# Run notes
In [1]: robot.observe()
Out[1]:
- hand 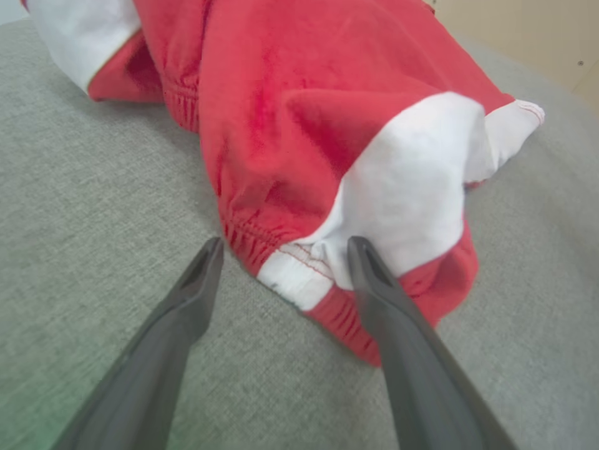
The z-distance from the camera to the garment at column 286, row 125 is 10.4 centimeters.
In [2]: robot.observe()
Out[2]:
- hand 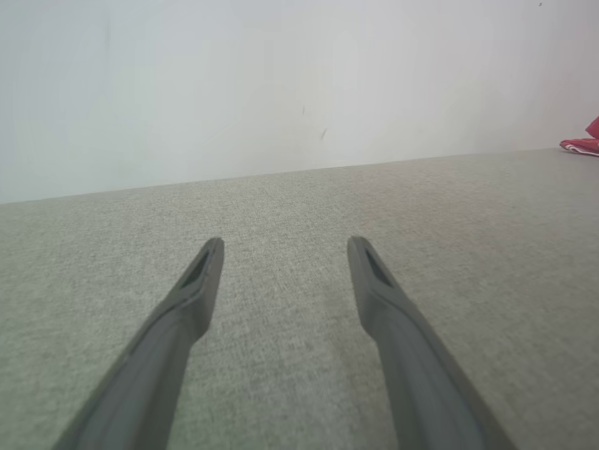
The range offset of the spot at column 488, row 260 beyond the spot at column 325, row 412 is 6.8 centimeters.
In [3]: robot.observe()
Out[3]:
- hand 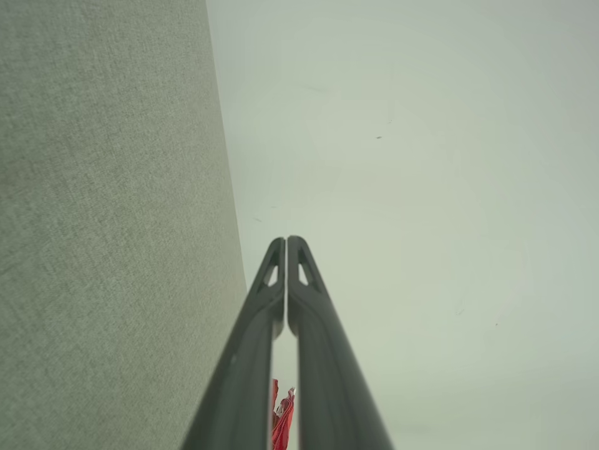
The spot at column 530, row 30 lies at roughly 37.4 centimeters from the camera.
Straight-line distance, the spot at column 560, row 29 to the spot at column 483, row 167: 17.9 centimeters.
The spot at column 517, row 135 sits 41.8 centimeters from the camera.
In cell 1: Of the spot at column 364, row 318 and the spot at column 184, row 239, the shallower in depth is the spot at column 364, row 318.
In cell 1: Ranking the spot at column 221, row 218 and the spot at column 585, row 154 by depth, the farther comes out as the spot at column 585, row 154.
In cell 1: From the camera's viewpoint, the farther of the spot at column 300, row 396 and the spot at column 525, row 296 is the spot at column 525, row 296.
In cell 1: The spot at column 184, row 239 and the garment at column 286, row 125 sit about 5.6 centimeters from each other.
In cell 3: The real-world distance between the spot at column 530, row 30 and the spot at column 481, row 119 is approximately 11.0 centimeters.
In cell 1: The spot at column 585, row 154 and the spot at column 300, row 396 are 32.7 centimeters apart.
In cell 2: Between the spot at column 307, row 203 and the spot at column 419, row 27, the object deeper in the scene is the spot at column 419, row 27.
